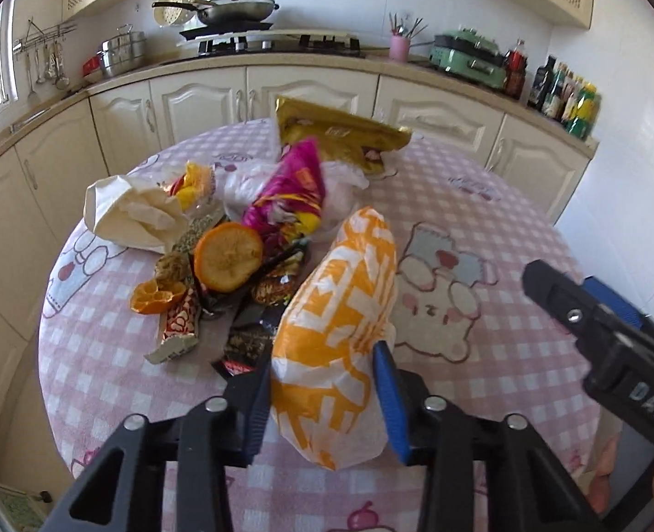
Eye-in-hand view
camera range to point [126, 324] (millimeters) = 149
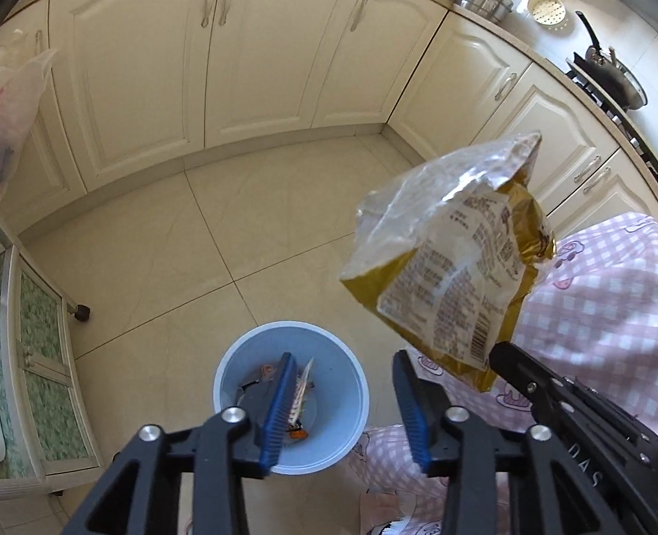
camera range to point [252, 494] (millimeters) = 495
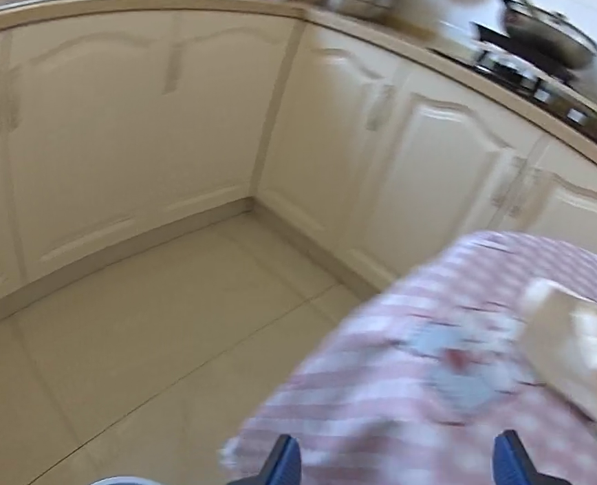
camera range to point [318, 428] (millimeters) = 301
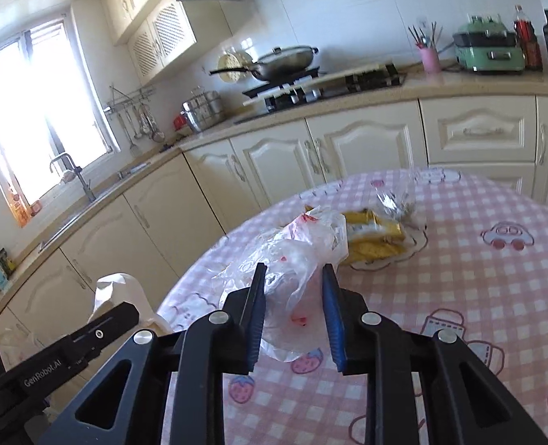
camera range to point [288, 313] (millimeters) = 116
